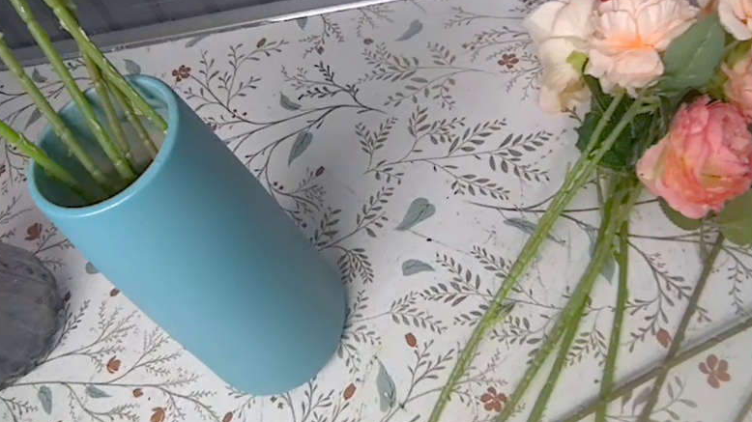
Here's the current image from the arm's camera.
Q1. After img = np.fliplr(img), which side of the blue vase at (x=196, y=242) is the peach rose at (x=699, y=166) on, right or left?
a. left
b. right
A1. a

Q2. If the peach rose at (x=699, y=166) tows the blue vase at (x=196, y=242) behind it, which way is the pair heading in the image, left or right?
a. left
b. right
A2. b

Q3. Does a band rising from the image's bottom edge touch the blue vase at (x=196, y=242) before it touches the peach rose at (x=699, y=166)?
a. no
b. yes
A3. b

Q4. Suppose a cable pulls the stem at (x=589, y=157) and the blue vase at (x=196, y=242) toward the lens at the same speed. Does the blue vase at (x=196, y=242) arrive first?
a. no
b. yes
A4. b

